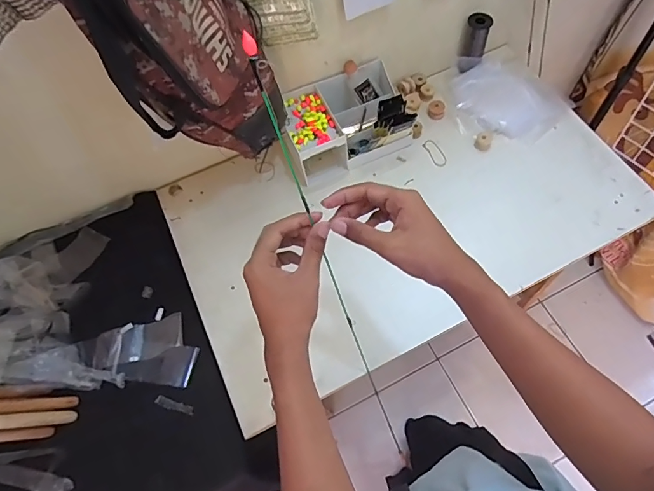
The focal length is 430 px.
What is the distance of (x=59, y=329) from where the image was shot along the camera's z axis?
714 mm

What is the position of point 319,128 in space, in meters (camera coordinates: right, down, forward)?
(-0.012, -0.211, 0.785)

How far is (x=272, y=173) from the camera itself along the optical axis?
851 mm

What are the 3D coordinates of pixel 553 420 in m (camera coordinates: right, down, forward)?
(0.193, 0.149, 0.356)

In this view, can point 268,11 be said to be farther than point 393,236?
Yes

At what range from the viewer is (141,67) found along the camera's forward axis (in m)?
0.51

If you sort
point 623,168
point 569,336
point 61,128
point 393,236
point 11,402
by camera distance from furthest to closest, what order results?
point 569,336 → point 623,168 → point 61,128 → point 11,402 → point 393,236

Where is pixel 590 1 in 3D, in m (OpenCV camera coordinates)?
(0.638, -0.589, 1.002)

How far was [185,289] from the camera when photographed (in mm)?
761

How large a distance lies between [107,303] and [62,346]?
89 mm

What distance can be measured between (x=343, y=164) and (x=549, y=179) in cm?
38.9

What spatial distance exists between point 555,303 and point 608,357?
22.6 cm

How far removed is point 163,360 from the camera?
69.6 cm

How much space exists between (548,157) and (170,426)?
796 mm

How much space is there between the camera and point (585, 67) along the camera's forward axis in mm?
1145

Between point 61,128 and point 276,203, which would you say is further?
point 276,203

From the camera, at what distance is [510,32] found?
0.89 metres

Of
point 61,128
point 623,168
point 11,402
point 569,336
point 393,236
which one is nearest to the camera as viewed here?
point 393,236

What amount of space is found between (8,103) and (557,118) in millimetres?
918

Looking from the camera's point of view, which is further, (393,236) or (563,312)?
(563,312)

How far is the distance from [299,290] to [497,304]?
0.583 ft

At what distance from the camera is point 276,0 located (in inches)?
24.04

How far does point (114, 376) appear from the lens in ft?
2.24
